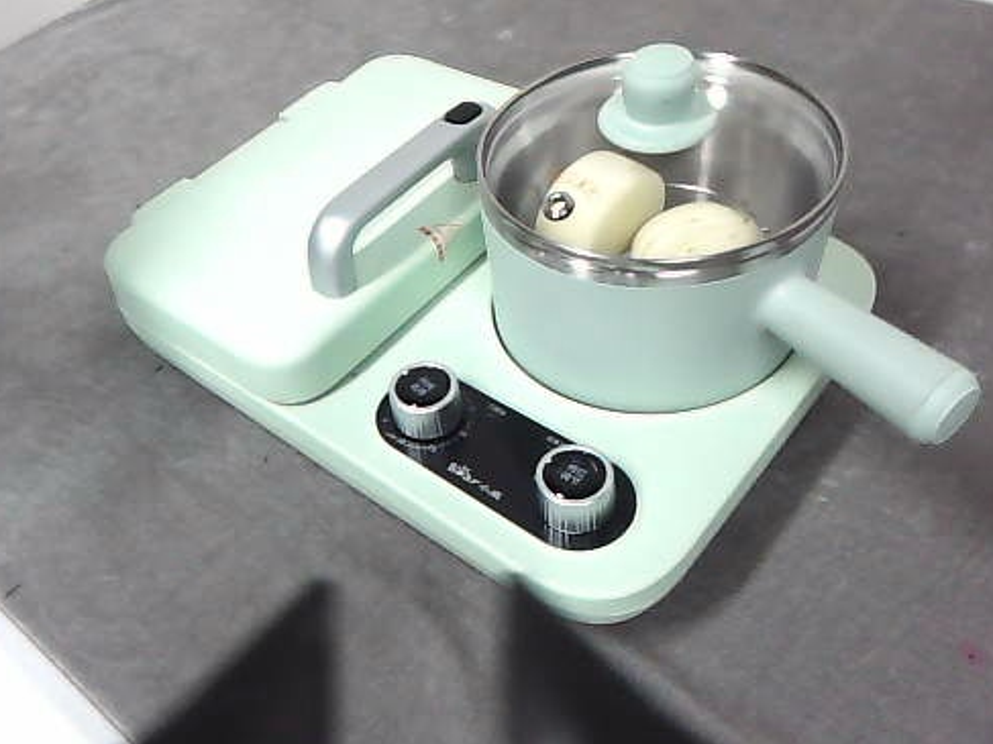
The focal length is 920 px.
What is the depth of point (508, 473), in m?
0.411
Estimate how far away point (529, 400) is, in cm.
43.9
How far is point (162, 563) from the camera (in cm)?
47.0
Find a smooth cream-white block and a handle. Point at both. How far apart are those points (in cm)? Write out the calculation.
Smooth cream-white block: at (608, 194), depth ≈ 40.2 cm
Handle: at (453, 135), depth ≈ 46.9 cm
Difference across the image ≈ 7.8 cm
Depth difference = 46.9 − 40.2 = 6.7 cm
Total distance = √(difference across the image² + depth difference²) = √(7.8² + 6.7²) = 10.3 cm
